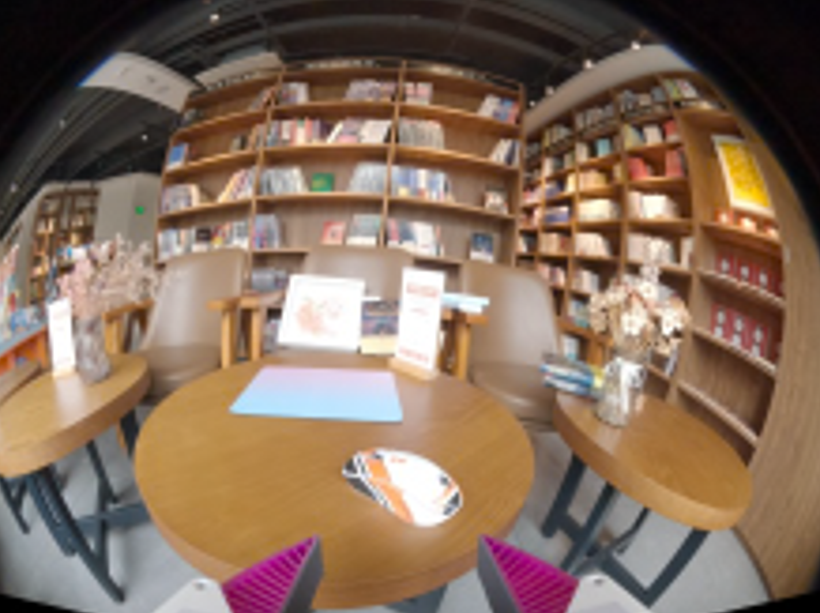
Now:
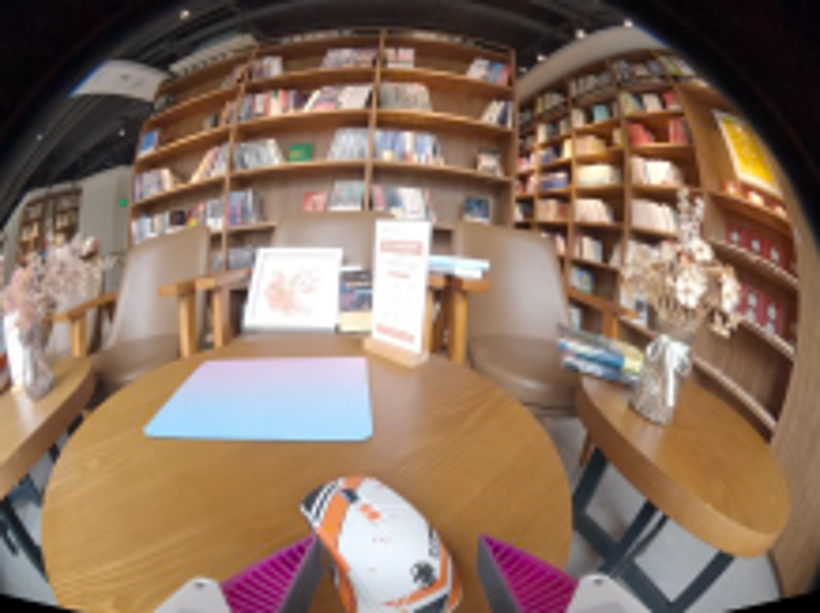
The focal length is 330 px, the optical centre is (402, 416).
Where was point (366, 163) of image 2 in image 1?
[383, 197]
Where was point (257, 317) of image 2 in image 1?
[289, 336]
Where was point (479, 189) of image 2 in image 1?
[485, 226]
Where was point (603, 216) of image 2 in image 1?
[601, 249]
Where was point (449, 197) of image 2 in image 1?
[458, 232]
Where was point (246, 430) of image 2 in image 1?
[314, 413]
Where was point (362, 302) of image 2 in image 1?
[381, 329]
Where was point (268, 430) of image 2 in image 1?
[330, 413]
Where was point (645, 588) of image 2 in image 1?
[622, 579]
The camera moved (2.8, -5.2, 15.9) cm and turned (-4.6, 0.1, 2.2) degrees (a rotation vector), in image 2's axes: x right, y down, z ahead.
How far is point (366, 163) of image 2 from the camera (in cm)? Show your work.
Same point in image 1: (383, 197)
Lens distortion: too large to triangulate
Depth by eye: about 144.1 cm
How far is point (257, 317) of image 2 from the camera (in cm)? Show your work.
Same point in image 1: (289, 336)
Lens distortion: too large to triangulate
Depth by eye: about 90.5 cm
